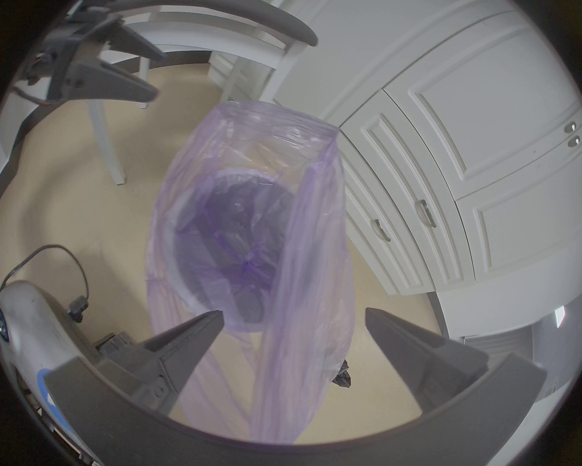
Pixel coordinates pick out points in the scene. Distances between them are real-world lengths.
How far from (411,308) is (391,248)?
28.25 inches

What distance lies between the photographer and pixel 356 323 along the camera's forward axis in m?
0.57

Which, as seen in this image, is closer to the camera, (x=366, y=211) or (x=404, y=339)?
(x=404, y=339)

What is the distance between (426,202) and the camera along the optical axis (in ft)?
1.32

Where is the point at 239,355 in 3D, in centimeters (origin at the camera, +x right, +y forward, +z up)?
(-13.3, 32.9, -31.0)

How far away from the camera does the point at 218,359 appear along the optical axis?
301 mm

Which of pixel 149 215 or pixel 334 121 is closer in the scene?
pixel 149 215

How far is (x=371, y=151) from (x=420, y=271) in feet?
1.75

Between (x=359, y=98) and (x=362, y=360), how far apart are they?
971mm

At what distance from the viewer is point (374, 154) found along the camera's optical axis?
432mm

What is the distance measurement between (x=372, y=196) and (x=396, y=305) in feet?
2.33

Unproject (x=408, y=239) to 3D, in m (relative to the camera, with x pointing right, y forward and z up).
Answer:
(0.450, 0.518, -0.023)

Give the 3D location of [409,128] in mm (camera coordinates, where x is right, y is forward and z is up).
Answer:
(334, 322, 296)

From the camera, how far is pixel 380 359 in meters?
0.59

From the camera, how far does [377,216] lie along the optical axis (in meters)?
0.55

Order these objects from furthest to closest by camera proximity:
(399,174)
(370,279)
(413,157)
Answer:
(370,279) > (399,174) > (413,157)

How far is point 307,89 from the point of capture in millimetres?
416

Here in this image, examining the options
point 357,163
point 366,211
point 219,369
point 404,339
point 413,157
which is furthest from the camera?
point 366,211

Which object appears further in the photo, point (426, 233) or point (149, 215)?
point (426, 233)

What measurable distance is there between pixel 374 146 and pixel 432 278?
58.7 cm

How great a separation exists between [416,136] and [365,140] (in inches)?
6.21

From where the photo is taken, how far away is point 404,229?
50.7cm

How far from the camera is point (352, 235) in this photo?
2.251 ft
